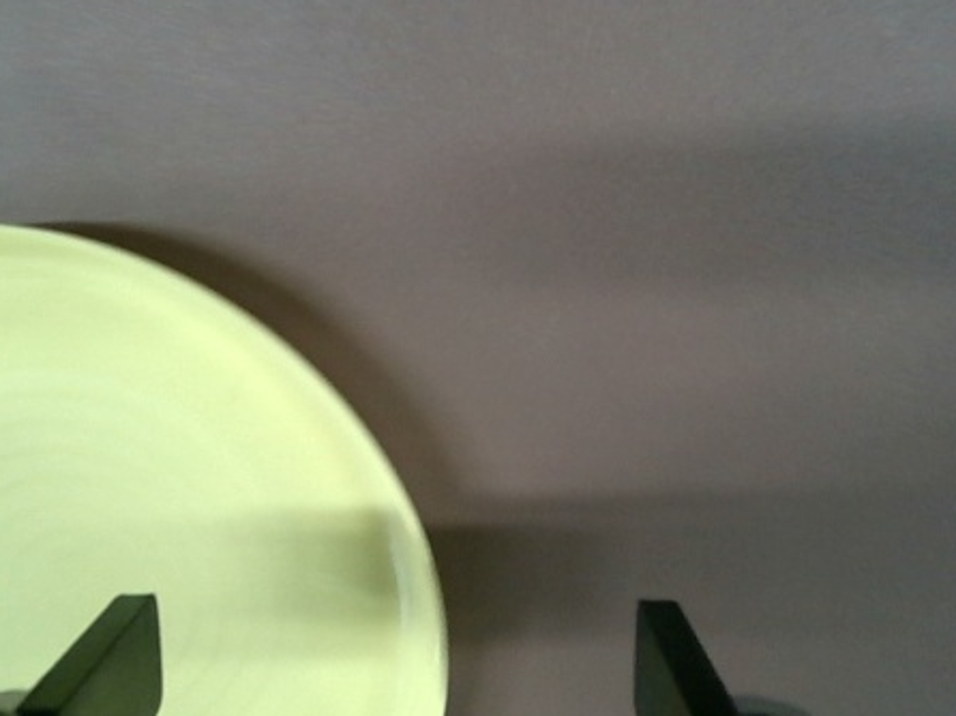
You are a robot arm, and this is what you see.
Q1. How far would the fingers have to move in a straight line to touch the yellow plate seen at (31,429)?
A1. 9.3 centimeters.

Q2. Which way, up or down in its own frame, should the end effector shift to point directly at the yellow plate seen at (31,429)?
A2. Up.

